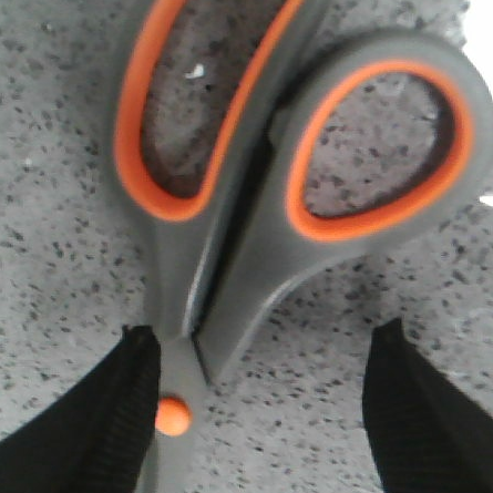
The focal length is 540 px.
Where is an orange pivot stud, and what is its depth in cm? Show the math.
Position in the image: (173, 416)
Edge pixels: (170, 436), (178, 396)
Size in pixels = √((178 - 170)² + (436 - 396)²) = 41 px
Physical size ≈ 1.1 cm
Distance = focal length × physical size / size in pixels = 540 × 1.1 / 41 = 14.5 cm
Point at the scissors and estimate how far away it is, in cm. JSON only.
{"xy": [243, 157], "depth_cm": 11.1}
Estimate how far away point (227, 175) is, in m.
0.11
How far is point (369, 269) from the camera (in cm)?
12.5
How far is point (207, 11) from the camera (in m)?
0.11
